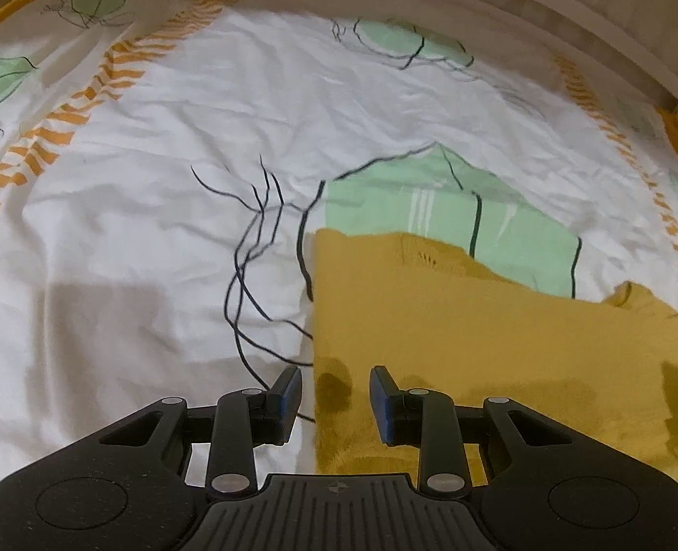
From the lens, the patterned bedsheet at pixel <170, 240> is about 21.0 cm away.
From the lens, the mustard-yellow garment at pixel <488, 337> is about 20.7 cm away.
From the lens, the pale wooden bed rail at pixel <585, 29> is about 63.7 cm away.
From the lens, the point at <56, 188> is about 21.7 cm away.
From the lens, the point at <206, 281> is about 19.9 cm away.
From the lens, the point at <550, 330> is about 21.6 cm away.
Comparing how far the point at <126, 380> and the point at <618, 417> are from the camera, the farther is the point at <618, 417>.
